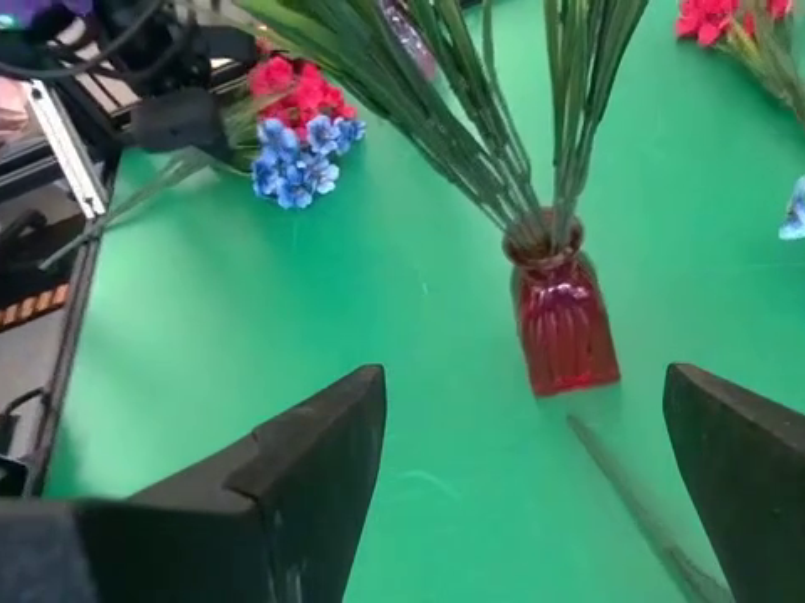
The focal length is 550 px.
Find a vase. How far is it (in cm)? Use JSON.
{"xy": [562, 317], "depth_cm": 27.3}
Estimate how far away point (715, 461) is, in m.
0.09
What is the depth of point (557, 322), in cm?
27.4
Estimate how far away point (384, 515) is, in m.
0.30
